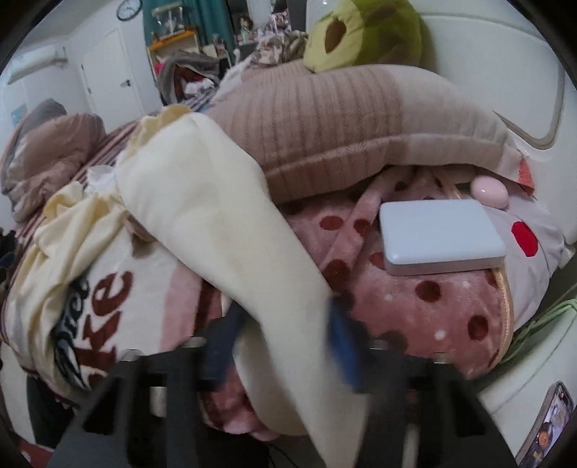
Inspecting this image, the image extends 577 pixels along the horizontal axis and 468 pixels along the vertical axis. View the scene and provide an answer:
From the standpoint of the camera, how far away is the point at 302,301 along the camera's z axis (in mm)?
101

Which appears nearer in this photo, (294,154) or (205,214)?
(205,214)

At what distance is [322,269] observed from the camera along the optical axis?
0.471ft

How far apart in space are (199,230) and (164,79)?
218.0 cm

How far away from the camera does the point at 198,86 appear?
1.523 meters

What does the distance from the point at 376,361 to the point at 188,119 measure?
0.237 metres

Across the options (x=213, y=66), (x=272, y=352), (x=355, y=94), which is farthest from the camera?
(x=213, y=66)

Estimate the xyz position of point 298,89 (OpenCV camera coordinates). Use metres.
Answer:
(0.013, -0.146, 0.171)

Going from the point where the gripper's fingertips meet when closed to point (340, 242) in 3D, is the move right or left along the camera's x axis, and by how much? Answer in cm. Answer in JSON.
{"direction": "right", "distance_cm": 3.8}

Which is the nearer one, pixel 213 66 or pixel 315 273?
pixel 315 273

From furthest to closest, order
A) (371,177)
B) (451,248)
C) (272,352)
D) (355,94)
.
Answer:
(371,177) > (355,94) > (451,248) > (272,352)

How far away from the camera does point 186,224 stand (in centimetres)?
14.0

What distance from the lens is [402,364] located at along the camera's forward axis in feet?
0.192

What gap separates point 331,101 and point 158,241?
0.208 m

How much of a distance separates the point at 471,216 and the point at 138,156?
1.088ft

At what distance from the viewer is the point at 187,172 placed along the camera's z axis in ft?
0.509

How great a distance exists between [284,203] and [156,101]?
3.407 m

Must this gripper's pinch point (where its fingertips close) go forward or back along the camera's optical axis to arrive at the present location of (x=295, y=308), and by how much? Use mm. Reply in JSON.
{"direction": "back", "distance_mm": 31}

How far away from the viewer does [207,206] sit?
140 mm

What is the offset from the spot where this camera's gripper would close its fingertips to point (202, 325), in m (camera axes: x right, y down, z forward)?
(-0.056, 0.018, 0.006)

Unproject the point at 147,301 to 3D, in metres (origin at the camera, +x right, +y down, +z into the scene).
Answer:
(-0.111, 0.046, 0.152)

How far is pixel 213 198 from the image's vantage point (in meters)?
0.142

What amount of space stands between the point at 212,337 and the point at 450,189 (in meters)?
0.247

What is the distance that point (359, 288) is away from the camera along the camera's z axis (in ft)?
0.463

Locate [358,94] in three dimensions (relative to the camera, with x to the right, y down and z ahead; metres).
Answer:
(0.064, -0.129, 0.151)

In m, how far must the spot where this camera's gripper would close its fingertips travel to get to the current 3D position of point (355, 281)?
0.052

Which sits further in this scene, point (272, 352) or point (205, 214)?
point (205, 214)
